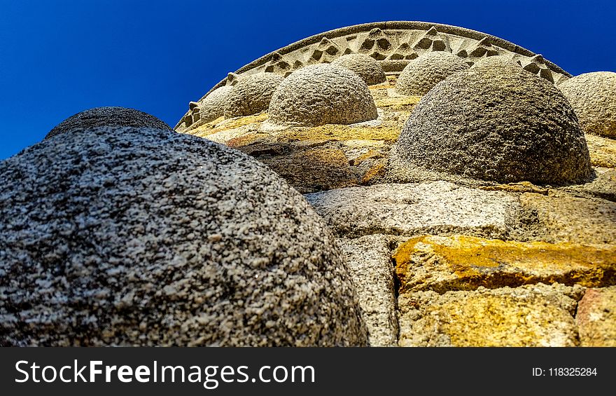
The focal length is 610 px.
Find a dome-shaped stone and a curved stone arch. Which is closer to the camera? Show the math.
Dome-shaped stone: at (497, 130), depth ≈ 121.5 cm
Curved stone arch: at (390, 52), depth ≈ 359.1 cm
Compare the depths: 121.5 < 359.1
Answer: dome-shaped stone
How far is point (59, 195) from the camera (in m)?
0.73
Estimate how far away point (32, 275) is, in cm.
68.4
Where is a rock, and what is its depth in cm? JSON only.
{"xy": [415, 209], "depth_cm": 111.1}
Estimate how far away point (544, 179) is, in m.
1.21
